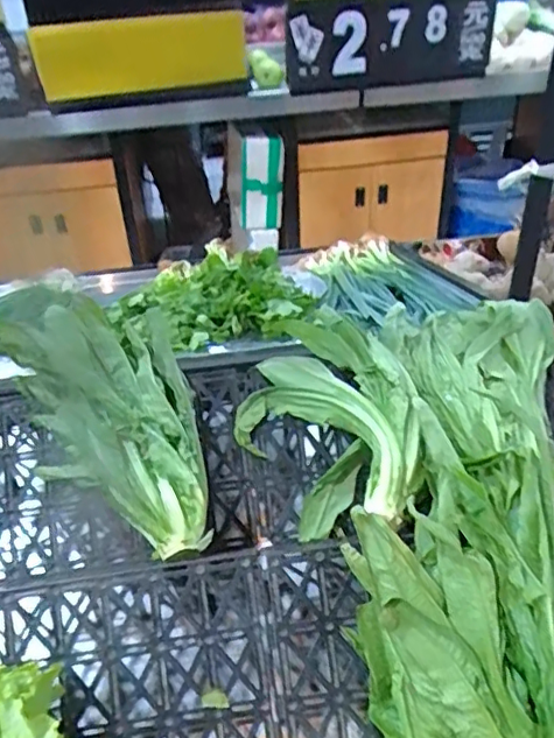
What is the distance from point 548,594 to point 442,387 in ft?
0.812

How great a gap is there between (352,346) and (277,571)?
0.929 feet

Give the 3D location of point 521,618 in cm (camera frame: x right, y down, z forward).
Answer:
(19.6, 20.1, 51.7)

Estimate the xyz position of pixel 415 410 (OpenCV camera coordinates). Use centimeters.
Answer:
(13.7, 4.3, 64.7)

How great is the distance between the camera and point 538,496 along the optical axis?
0.577 meters

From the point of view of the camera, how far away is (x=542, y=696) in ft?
1.596

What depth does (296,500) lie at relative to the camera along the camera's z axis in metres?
0.727

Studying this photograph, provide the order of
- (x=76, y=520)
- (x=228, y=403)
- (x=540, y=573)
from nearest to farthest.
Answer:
(x=540, y=573)
(x=76, y=520)
(x=228, y=403)

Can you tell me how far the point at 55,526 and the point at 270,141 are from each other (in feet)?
7.545

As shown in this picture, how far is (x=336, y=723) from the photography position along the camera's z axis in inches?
22.38

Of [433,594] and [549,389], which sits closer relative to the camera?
[433,594]

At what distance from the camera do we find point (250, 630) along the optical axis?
0.574 m

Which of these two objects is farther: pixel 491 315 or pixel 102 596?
pixel 491 315

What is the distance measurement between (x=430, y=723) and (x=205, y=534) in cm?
26.0

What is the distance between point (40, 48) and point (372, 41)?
1.106 feet

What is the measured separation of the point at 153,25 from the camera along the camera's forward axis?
0.724 metres

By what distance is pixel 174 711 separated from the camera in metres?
0.556

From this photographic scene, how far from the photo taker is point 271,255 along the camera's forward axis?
1.156m

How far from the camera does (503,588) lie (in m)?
0.528

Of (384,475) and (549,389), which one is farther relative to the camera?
(549,389)

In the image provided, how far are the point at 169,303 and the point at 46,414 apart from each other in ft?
1.438

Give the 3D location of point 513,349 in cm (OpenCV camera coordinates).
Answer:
(27.1, -2.1, 76.0)

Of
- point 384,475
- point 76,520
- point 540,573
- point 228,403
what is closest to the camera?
point 540,573
